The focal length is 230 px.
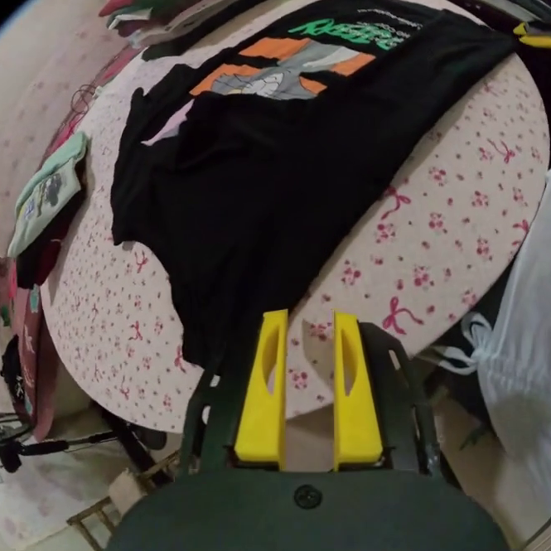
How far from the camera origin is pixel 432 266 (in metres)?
0.17

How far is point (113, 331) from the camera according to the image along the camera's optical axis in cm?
31.2

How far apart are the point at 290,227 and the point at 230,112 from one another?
0.19 metres

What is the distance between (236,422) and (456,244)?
0.21m

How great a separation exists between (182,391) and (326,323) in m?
0.19

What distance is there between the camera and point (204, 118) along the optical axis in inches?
10.67

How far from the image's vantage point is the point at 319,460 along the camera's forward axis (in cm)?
93.0

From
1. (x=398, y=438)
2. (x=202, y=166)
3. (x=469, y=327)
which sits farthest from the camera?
(x=202, y=166)

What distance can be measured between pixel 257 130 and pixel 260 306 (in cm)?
20.3

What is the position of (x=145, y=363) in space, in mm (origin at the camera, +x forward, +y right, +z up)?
(274, -178, -108)

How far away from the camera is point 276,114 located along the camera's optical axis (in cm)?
24.9

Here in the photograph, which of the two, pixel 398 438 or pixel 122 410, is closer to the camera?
pixel 398 438

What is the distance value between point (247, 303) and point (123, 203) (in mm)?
280

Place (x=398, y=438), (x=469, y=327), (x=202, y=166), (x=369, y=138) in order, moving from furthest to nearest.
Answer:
(x=202, y=166)
(x=369, y=138)
(x=469, y=327)
(x=398, y=438)

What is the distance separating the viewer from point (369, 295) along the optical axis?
7.35 inches

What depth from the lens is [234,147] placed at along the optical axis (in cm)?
26.6

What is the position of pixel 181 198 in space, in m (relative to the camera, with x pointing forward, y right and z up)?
(0.284, -0.120, 0.100)

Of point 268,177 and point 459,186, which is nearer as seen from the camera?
point 459,186

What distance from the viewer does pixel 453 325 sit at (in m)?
0.16

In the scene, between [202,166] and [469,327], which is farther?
[202,166]

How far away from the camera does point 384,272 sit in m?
0.18

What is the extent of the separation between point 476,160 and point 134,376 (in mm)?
491

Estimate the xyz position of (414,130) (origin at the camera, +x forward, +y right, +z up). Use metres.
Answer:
(0.191, 0.134, 0.157)
